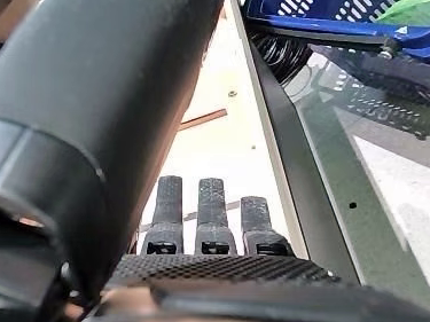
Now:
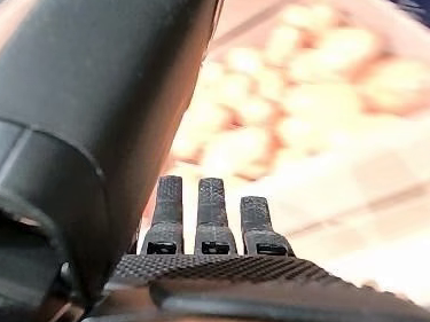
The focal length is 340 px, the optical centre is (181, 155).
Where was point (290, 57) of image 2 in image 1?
hidden
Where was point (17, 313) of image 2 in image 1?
on the gripper
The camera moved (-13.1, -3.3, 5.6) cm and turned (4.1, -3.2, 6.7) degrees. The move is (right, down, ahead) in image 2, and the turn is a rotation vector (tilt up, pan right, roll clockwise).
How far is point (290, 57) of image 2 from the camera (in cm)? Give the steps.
Same point in image 1: hidden, so can't triangulate
Depth ≈ 36.8 cm
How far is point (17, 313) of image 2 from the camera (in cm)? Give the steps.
Same point in image 1: it moves with the camera, so can't triangulate
Depth ≈ 5.0 cm
